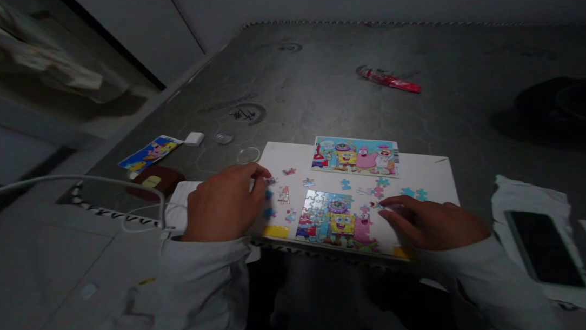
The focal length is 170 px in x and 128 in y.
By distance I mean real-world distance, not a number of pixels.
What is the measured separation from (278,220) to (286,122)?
16.19 inches

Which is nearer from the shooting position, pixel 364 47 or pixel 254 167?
pixel 254 167

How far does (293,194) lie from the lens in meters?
0.29

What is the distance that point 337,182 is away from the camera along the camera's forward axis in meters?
0.29

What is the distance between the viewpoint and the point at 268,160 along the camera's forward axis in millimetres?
326

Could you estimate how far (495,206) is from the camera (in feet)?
1.15

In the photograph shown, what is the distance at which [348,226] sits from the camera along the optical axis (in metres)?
0.25

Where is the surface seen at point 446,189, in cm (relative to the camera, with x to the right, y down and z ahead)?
(25.3, 5.2, 26.2)

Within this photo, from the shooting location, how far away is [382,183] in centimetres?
27.9

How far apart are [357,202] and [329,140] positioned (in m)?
0.16

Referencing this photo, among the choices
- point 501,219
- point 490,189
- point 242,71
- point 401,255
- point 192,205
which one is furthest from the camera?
point 242,71

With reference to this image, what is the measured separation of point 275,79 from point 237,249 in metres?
0.78

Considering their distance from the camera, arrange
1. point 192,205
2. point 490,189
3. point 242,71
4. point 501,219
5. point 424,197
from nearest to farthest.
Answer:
point 192,205, point 424,197, point 501,219, point 490,189, point 242,71

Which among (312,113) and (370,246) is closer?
(370,246)

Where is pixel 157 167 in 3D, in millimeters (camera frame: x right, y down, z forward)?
(-382, 9, 494)

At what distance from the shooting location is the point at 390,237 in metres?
0.24

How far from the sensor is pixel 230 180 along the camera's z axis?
7.75 inches

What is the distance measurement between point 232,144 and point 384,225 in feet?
1.54

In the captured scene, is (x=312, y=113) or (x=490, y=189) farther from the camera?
(x=312, y=113)

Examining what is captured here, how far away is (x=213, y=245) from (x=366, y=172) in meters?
0.26

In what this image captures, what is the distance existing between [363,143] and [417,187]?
13.6 cm

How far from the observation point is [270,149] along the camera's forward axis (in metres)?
0.34

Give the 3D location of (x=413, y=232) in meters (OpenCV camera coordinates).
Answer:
(0.154, 0.114, 0.208)
